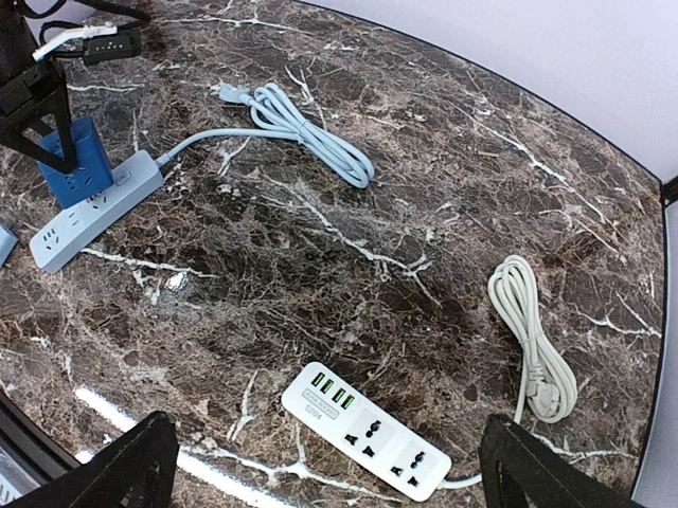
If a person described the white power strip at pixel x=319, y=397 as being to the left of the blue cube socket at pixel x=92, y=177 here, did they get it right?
No.
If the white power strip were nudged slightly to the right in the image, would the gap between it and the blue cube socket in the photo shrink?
No.
